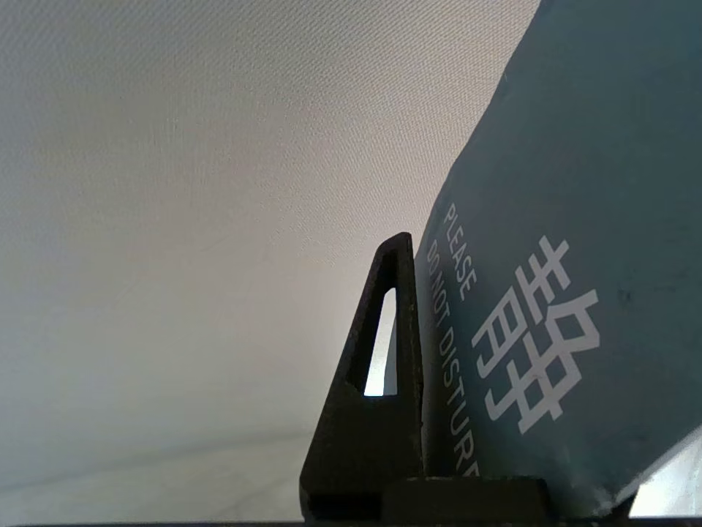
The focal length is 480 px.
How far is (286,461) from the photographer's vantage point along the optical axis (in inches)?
37.84

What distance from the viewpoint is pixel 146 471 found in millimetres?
891

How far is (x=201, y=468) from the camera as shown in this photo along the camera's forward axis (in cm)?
91.7

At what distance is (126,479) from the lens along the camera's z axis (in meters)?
0.877

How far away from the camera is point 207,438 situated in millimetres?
832

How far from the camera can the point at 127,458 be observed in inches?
32.16

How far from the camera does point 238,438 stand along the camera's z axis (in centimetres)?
88.0

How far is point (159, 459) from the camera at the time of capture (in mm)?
890

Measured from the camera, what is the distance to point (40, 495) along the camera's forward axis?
32.99 inches

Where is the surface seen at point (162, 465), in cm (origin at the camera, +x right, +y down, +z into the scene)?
(-34.2, 37.1, 90.1)
